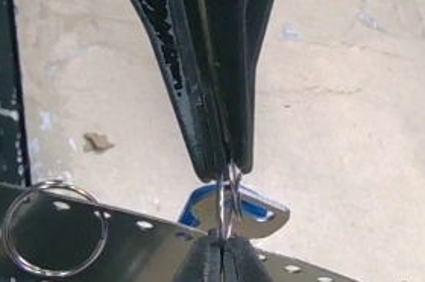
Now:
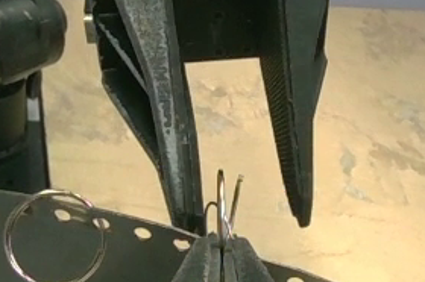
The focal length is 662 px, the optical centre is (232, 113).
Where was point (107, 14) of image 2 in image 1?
moved
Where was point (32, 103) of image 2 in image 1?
out of view
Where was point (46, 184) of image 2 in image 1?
out of view
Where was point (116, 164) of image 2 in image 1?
out of view
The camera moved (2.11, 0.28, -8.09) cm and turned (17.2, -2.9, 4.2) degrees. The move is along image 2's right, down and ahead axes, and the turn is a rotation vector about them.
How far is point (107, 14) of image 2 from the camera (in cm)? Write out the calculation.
Same point in image 1: it moved, so can't triangulate
Depth by eye ≈ 20.5 cm
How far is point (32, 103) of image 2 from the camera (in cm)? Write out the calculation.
Same point in image 1: out of view, so can't triangulate
Depth by eye ≈ 56.5 cm
